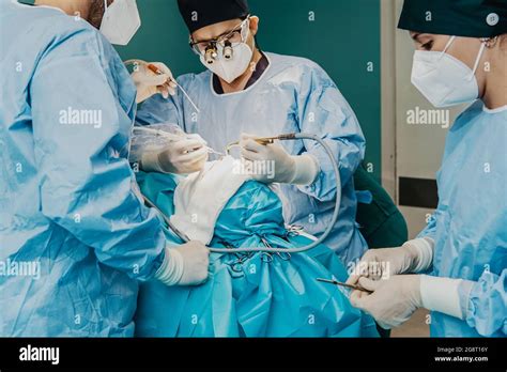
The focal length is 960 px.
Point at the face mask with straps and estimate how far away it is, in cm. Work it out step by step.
Position in the image: (445, 76)
Edge pixels: (412, 68), (477, 83)
Apparent size = √((477 − 412)² + (83 − 68)²) = 67 px
Real size ≈ 13.8 cm
Depth = focal length × real size / apparent size = 960 × 13.8 / 67 = 197.7 cm
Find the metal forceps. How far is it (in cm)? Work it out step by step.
Position in the image: (343, 284)
Edge pixels: (317, 278), (371, 292)
Apparent size = √((371 − 317)² + (292 − 278)²) = 56 px
Real size ≈ 12.1 cm
Depth = focal length × real size / apparent size = 960 × 12.1 / 56 = 207.4 cm
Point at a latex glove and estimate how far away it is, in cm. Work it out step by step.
Position in the image: (394, 261)
Edge pixels: (347, 280), (432, 249)
Apparent size = √((432 − 347)² + (280 − 249)²) = 90 px
Real size ≈ 20.2 cm
Depth = focal length × real size / apparent size = 960 × 20.2 / 90 = 215.5 cm
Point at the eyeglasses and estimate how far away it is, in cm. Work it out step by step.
Position in the image: (223, 40)
Edge pixels: (194, 51), (248, 28)
Apparent size = √((248 − 194)² + (51 − 28)²) = 59 px
Real size ≈ 13.6 cm
Depth = focal length × real size / apparent size = 960 × 13.6 / 59 = 221.3 cm
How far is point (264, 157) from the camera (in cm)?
208.9
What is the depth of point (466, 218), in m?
1.950
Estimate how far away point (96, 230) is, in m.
1.835
